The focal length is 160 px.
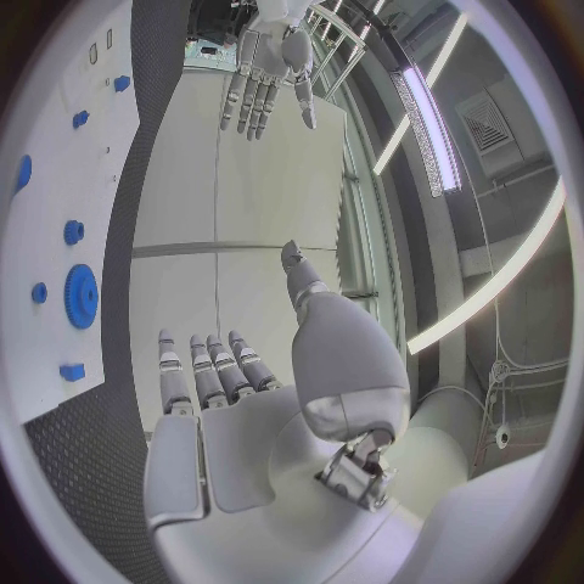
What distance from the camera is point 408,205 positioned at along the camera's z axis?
1.585 m

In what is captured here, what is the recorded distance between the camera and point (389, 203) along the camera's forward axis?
1.576 metres

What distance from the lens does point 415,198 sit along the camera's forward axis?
1.504 meters

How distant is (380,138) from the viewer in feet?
5.473

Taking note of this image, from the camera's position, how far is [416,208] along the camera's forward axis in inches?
59.49

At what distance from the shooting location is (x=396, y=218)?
1594mm

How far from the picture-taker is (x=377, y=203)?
65.58 inches

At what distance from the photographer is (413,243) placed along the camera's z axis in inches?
62.88
